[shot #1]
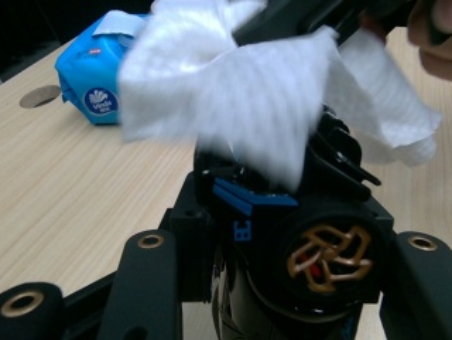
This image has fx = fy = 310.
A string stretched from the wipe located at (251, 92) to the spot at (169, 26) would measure 0.028 meters.
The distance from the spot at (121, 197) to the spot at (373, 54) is 0.207 meters.
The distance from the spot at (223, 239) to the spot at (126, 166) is 0.212 meters.
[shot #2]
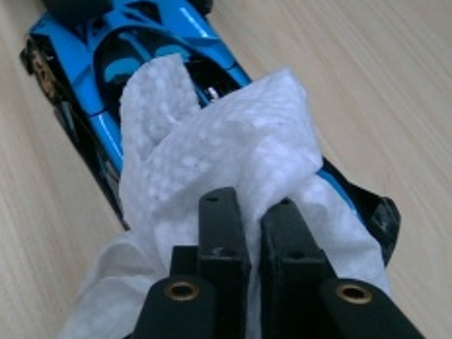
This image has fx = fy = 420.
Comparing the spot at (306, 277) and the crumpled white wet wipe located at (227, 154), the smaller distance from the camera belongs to the spot at (306, 277).
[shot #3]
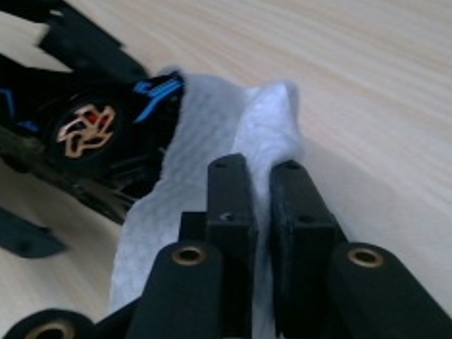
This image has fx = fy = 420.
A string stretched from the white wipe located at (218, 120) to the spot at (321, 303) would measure 0.054 meters.
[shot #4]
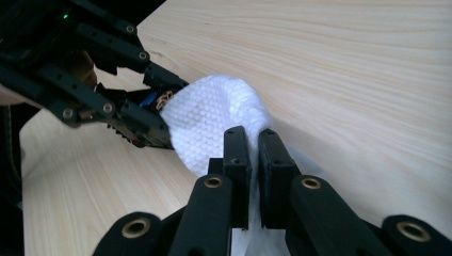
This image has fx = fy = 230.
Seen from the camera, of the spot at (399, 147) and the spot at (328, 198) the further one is the spot at (399, 147).
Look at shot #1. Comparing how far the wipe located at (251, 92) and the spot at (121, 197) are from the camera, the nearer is the wipe located at (251, 92).
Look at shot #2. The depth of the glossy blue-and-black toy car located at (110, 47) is 0.169 meters.
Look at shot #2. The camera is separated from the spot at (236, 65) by 0.186 meters.
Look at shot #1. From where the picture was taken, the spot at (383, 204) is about 0.211 meters away.
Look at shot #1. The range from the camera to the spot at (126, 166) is 0.272 meters.
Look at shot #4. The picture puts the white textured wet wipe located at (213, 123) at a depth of 0.125 meters.
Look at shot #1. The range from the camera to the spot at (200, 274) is 0.077 meters.
